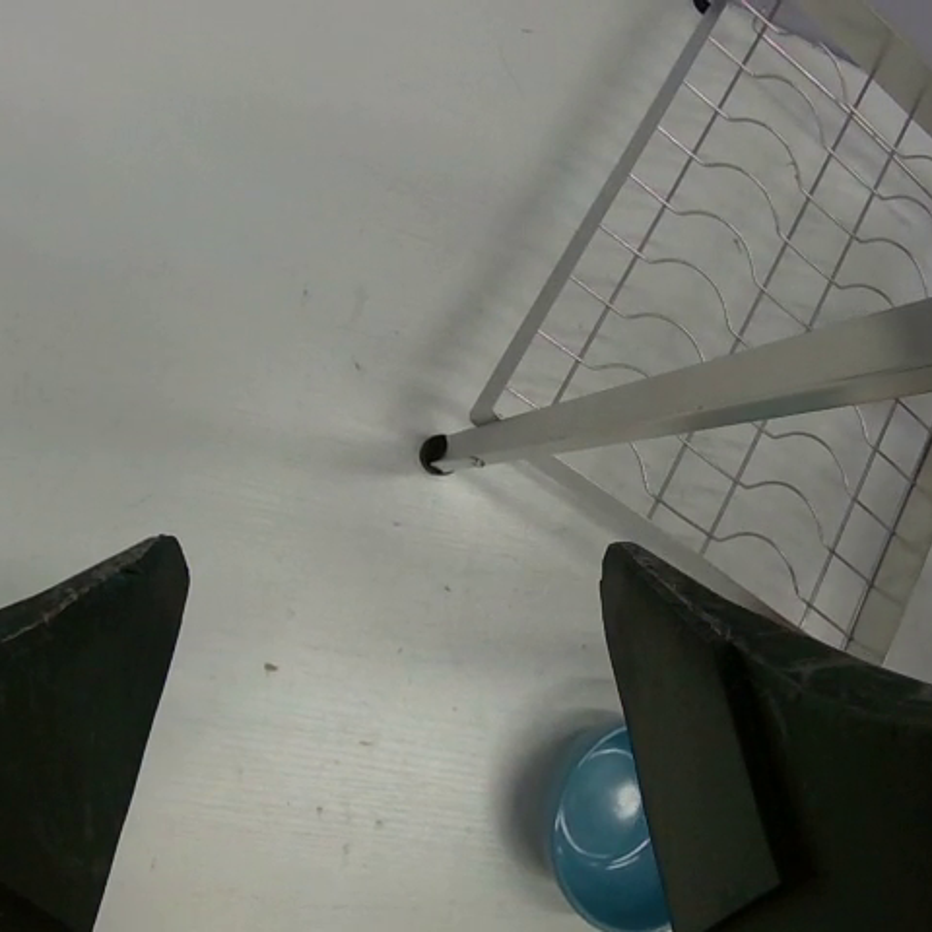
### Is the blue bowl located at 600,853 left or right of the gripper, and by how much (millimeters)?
right: 114 mm

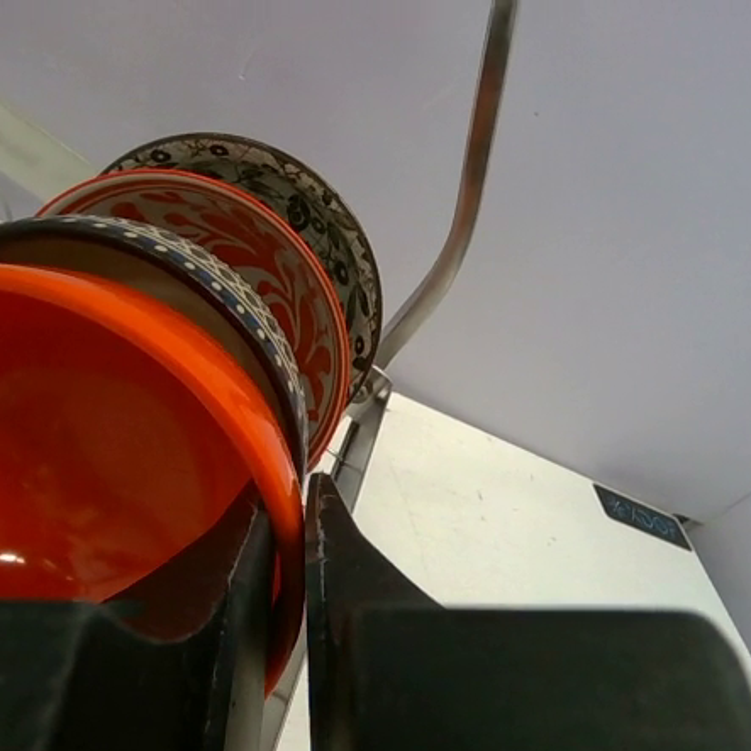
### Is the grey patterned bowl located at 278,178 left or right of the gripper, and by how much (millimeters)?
left: 7 mm

